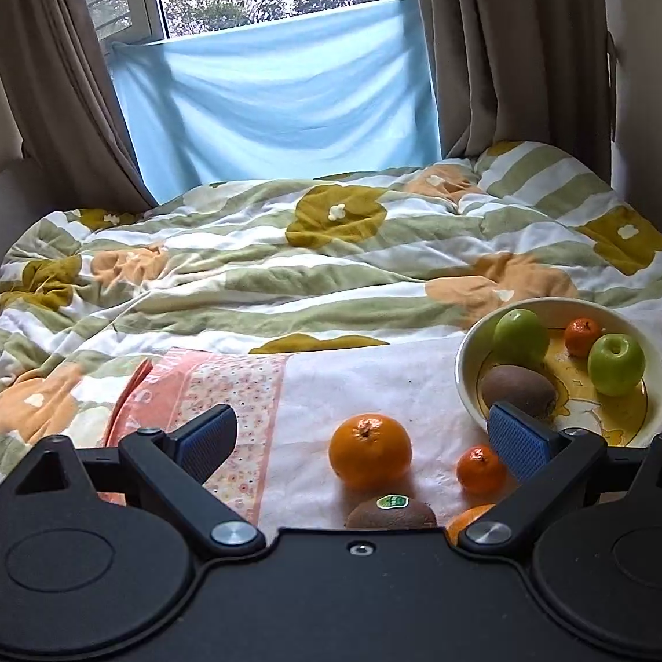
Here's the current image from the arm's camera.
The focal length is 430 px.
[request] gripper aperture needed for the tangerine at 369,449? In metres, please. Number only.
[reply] 0.061
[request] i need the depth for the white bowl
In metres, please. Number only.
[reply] 0.411
